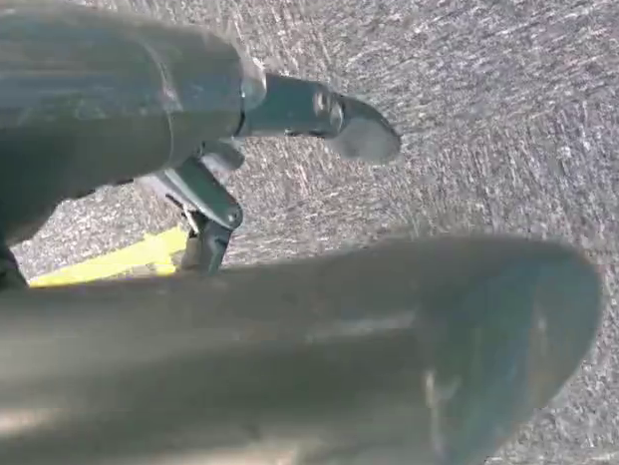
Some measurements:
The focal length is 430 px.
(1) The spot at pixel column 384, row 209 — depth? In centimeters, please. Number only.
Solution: 54.3
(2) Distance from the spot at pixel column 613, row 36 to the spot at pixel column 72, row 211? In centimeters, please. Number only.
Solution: 78.7
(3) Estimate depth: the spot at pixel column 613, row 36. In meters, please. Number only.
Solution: 0.425
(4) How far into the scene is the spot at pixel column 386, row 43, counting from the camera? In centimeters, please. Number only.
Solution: 50.3
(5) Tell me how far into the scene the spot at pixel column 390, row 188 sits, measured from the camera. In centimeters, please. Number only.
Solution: 53.5
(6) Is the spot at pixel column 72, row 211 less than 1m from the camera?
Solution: Yes.
